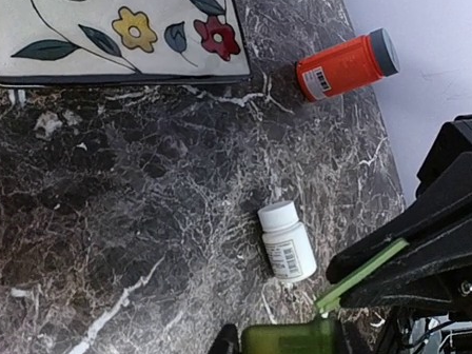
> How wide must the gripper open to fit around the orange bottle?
roughly 2.0 in
